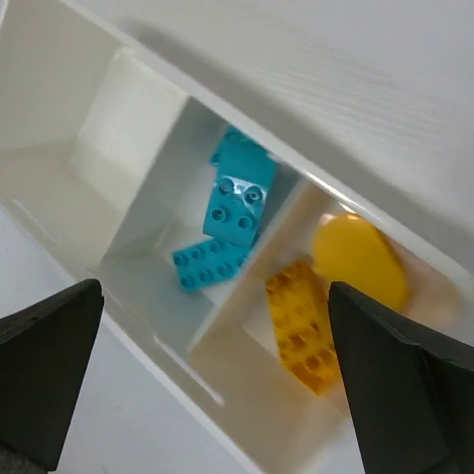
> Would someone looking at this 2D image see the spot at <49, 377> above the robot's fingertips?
no
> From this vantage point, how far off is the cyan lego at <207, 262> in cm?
27.3 cm
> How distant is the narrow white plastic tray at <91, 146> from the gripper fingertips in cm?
24.6 cm
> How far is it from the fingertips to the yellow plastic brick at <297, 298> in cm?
10.5 cm
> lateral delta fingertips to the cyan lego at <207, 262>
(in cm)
left 1.0 cm
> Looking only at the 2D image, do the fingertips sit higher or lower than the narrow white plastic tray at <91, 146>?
lower
